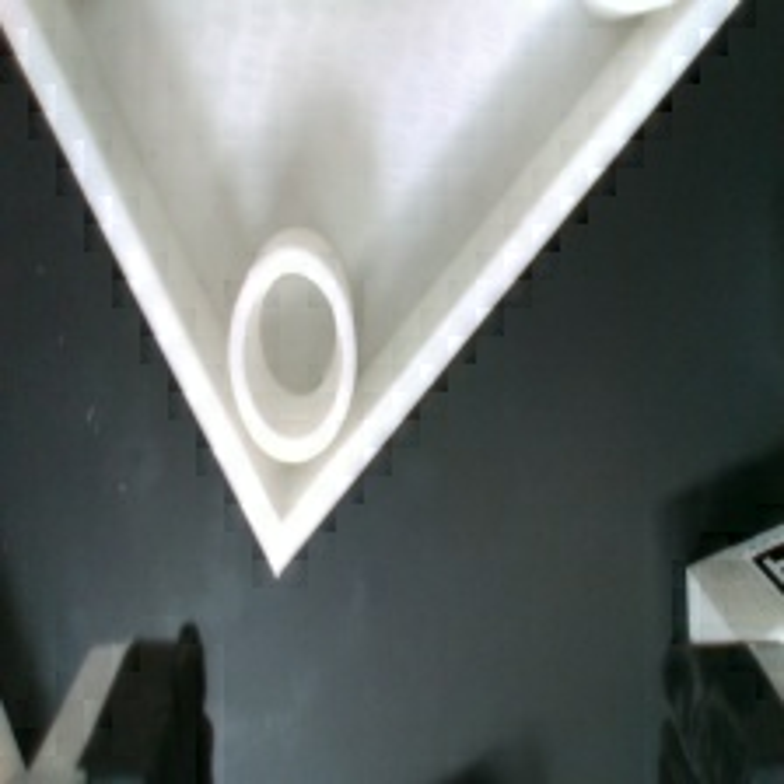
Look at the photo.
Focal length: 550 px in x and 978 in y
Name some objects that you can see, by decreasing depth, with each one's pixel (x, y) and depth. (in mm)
white box: [736, 593], 187 mm
white tray: [439, 145], 165 mm
white plastic ring: [285, 425], 150 mm

